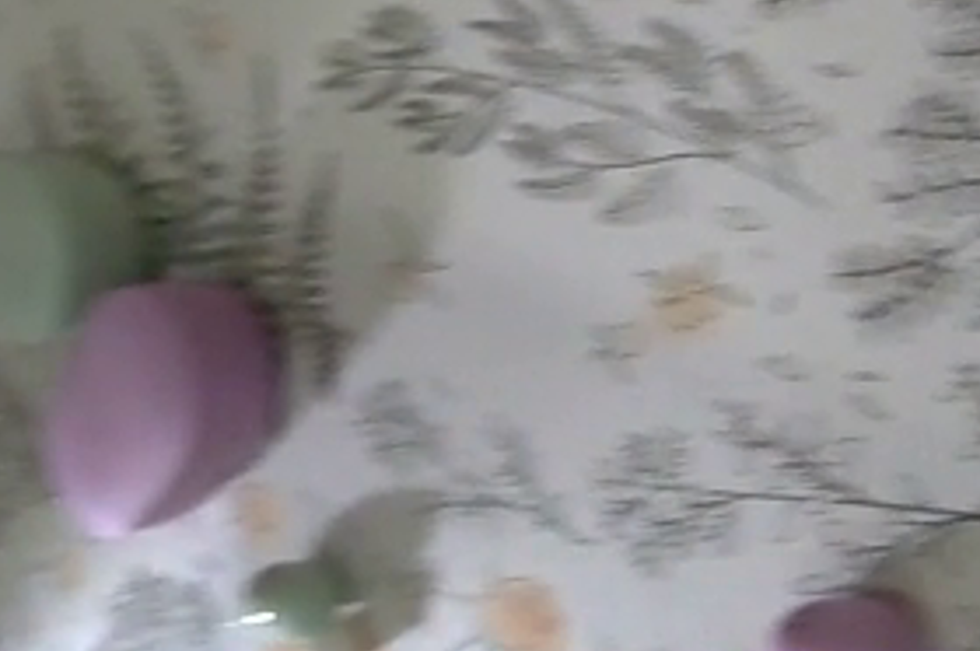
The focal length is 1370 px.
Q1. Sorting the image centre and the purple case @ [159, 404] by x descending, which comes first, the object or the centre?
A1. The centre.

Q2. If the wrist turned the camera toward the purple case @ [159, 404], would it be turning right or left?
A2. Left.

